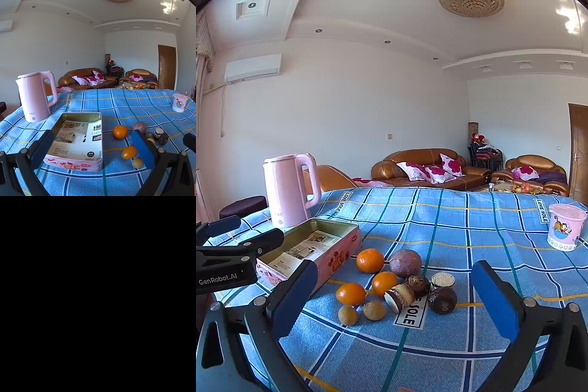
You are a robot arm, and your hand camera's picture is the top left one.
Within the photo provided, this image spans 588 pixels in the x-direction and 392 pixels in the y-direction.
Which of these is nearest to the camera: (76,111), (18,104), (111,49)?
(76,111)

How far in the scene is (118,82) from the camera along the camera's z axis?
3.689 metres

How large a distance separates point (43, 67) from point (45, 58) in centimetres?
26.7

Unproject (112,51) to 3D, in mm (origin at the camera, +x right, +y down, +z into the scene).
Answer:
(733, -2332, 4302)

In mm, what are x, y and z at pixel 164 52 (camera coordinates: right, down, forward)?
(2975, -2080, 3076)

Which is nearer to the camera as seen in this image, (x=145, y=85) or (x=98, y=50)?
(x=145, y=85)

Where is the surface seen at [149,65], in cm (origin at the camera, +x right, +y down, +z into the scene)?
(230.5, -147.0, 363.1)

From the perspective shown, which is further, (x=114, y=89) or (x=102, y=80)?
(x=102, y=80)

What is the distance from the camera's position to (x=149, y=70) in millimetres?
3683

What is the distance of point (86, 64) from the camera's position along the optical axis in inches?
134.24

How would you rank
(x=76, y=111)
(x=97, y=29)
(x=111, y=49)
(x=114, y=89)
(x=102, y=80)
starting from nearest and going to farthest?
(x=76, y=111) < (x=114, y=89) < (x=102, y=80) < (x=97, y=29) < (x=111, y=49)

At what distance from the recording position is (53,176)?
0.447 ft

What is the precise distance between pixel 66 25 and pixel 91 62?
178.3 centimetres

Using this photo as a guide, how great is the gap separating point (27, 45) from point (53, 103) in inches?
88.33

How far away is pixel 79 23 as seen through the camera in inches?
106.62

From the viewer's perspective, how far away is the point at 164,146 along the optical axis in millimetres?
204

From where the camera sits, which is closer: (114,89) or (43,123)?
(43,123)

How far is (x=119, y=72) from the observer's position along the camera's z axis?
4.022m

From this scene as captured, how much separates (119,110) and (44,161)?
0.361 metres

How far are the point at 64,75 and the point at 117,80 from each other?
2.041 meters

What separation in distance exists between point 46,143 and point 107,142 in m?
0.213

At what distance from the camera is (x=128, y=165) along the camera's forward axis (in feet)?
0.570

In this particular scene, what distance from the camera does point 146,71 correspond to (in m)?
3.515
